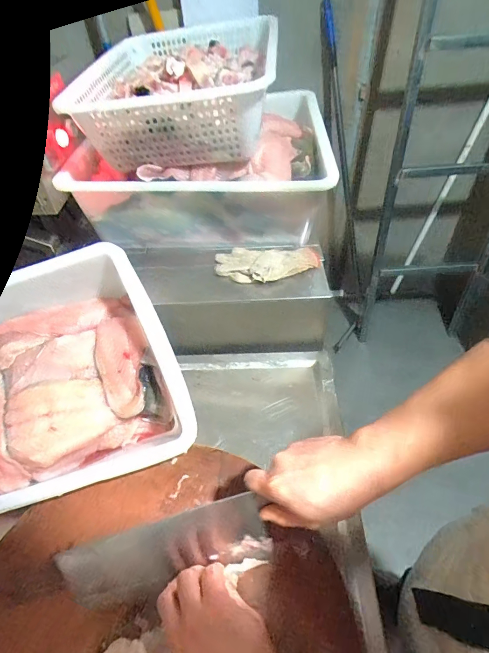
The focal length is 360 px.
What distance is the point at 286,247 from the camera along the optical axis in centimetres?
75.3

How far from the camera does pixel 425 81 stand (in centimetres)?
120.8

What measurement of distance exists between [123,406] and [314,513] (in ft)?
1.00

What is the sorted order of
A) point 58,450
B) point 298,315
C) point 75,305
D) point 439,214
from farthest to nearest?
1. point 439,214
2. point 298,315
3. point 75,305
4. point 58,450

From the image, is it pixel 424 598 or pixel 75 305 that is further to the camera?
pixel 75 305

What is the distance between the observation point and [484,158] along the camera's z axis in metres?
1.42

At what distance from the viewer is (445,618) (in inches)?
13.62

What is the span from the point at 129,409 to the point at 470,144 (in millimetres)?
1778

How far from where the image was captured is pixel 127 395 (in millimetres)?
525

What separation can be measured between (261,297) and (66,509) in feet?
1.37

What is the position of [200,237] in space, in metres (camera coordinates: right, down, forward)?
(-0.088, -0.177, 0.724)

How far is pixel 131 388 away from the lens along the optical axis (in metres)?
0.53

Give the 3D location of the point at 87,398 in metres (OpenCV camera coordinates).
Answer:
(-0.225, 0.103, 0.522)

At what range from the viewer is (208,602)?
0.33m

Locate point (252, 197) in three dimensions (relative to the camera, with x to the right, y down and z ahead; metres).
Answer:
(0.013, -0.218, 0.616)

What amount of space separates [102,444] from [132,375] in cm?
11.3

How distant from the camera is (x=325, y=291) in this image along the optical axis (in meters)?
0.64

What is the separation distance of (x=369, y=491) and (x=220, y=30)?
37.47 inches

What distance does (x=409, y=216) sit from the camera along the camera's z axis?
1.74m

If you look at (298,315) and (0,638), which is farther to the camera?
(298,315)

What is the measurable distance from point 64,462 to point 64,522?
98 millimetres

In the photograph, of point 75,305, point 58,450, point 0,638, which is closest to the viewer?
point 0,638

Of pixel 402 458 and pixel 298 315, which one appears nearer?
pixel 402 458
